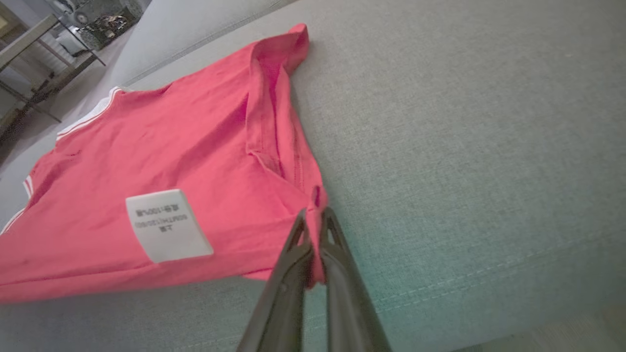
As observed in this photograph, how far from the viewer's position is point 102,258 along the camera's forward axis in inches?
6.85

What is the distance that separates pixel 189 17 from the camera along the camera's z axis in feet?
1.916

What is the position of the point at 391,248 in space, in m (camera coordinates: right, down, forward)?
(0.052, 0.035, 0.161)

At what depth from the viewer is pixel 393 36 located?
0.244 meters

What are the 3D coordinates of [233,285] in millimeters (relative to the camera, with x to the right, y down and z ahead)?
(-61, 68, 182)

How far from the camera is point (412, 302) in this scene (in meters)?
0.147

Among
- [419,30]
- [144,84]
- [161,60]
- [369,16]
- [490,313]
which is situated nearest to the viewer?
[490,313]

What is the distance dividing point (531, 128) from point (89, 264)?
0.333 m

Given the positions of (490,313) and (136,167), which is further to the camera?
(136,167)

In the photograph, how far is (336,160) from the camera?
0.196 metres

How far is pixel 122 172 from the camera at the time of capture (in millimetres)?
253

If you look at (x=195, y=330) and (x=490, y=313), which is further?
(x=195, y=330)

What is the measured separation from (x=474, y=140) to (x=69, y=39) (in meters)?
4.085

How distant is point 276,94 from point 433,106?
0.137 meters

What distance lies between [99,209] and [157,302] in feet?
0.377

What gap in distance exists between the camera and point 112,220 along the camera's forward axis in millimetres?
207

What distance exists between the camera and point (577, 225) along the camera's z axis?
0.443ft
